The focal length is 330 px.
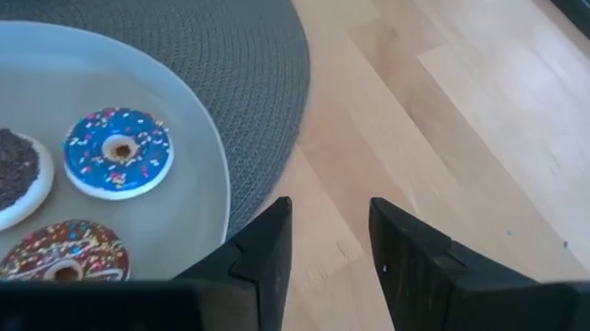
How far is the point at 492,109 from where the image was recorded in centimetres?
28.1

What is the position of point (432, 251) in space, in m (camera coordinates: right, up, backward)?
(0.029, -0.018, -0.068)

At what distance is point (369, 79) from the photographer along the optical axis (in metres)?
0.259

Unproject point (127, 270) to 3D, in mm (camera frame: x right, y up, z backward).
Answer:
(-77, -49, -155)

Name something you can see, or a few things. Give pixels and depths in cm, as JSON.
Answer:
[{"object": "small blue donut", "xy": [116, 152], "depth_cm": 17.1}]

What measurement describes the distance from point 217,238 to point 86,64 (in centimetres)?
13.1

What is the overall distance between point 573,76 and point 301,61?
29.5 cm

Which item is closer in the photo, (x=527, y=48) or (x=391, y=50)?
(x=391, y=50)

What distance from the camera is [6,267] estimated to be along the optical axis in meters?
0.138

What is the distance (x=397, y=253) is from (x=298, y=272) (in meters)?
0.113

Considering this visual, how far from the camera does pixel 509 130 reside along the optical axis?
275mm

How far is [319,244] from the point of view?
0.649ft

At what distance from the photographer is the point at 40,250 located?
0.467ft

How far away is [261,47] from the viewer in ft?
0.802

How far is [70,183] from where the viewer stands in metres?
0.173

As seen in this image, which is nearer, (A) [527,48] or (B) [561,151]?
(B) [561,151]

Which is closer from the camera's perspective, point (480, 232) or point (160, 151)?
point (160, 151)

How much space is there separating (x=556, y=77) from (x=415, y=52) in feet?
0.537
